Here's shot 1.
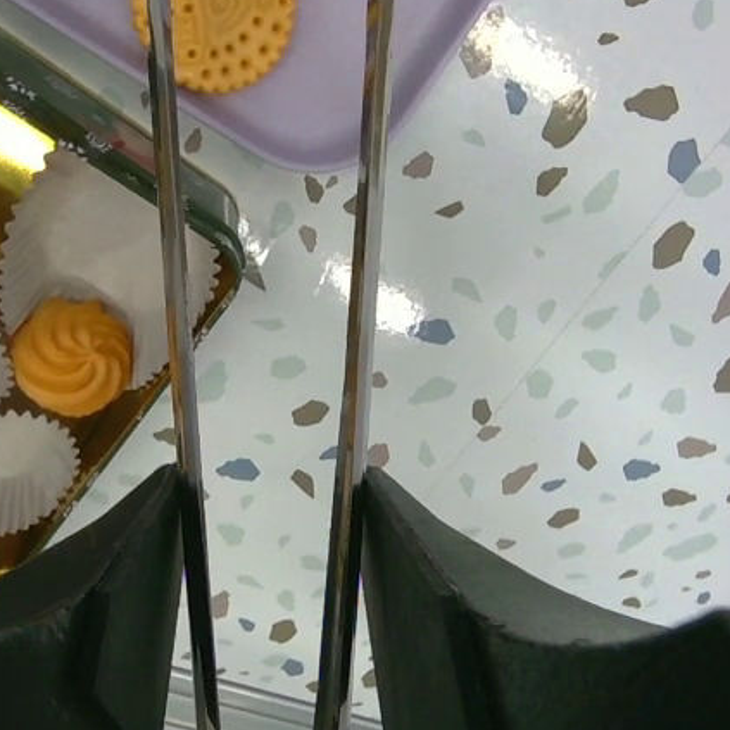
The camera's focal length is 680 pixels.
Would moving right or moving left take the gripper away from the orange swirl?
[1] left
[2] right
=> 2
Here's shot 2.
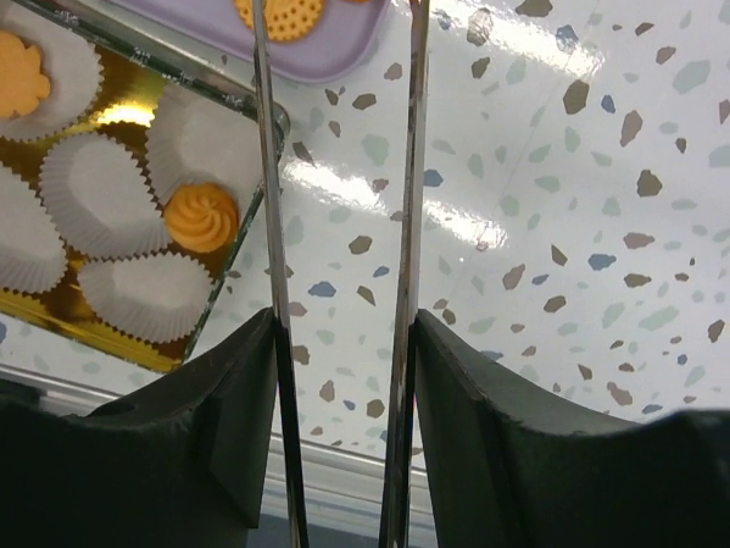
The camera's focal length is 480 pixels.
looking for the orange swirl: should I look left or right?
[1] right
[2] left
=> 2
